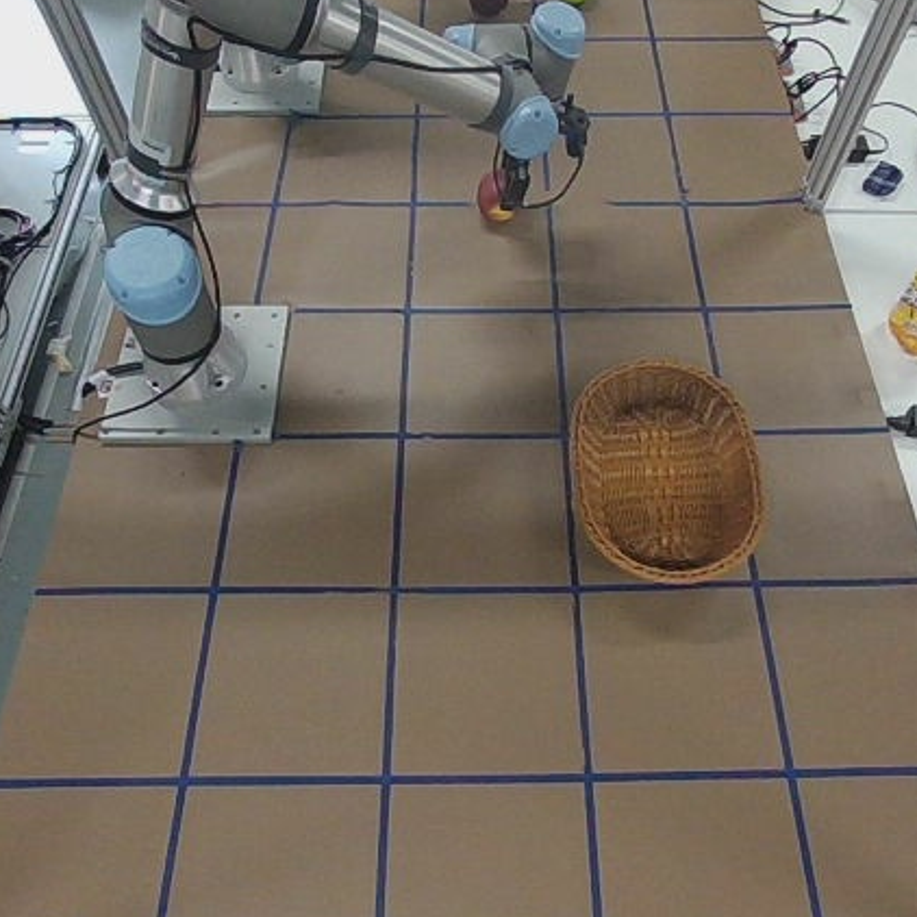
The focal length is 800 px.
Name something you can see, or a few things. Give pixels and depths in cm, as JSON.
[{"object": "aluminium frame post", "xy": [898, 24], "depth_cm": 111.9}, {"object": "woven wicker basket", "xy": [668, 472], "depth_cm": 112.7}, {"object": "small dark blue pouch", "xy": [883, 181], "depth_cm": 152.0}]
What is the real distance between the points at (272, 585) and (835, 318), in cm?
95.7
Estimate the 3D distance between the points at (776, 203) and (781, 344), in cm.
31.4
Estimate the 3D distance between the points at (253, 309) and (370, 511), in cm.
41.2
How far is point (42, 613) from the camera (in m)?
1.04
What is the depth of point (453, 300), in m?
1.31
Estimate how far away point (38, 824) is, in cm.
92.1
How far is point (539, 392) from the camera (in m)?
1.22
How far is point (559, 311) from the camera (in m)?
1.30
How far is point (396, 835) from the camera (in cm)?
91.6
